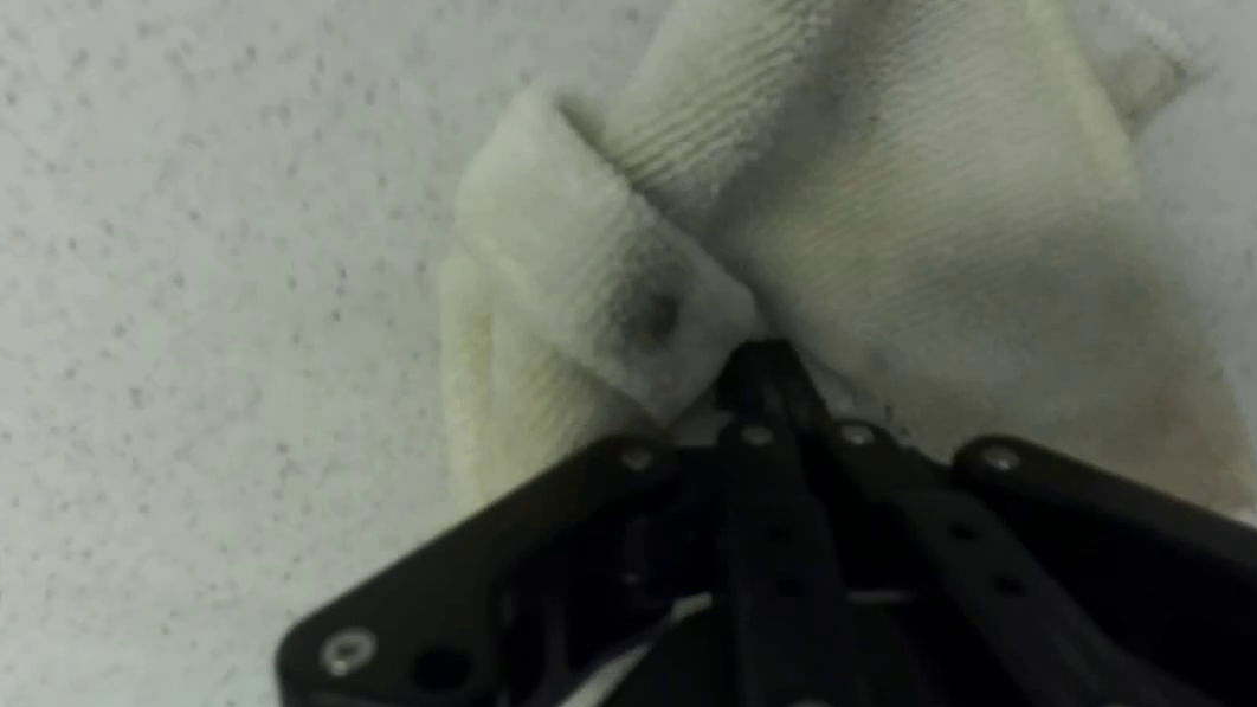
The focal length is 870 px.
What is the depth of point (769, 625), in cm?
8.2
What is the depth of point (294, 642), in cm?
8.8
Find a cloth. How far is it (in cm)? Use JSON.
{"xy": [848, 185], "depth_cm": 16.0}
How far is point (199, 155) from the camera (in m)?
0.155
